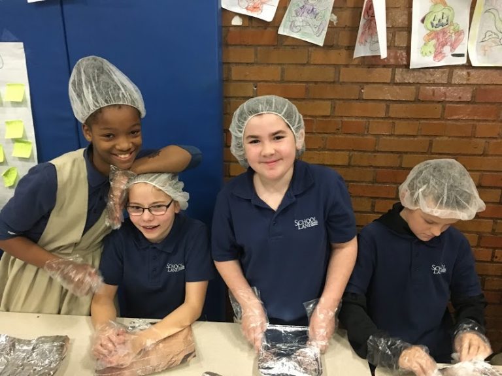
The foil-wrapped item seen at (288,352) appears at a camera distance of 64 in.
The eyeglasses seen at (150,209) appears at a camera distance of 69 in.
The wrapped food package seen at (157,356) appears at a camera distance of 63 in.
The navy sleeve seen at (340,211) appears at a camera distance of 68 in.
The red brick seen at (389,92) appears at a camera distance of 86 in.
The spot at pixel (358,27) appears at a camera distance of 83 in.
